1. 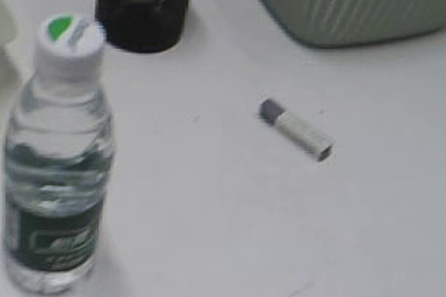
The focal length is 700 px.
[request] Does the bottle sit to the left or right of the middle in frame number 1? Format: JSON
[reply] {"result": "left"}
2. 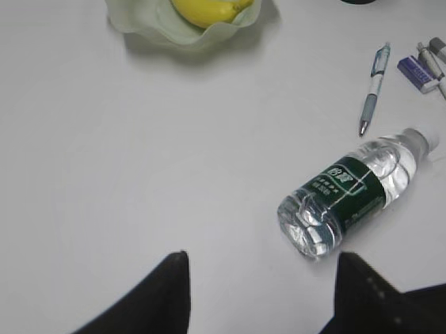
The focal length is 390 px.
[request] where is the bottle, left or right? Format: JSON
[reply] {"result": "right"}
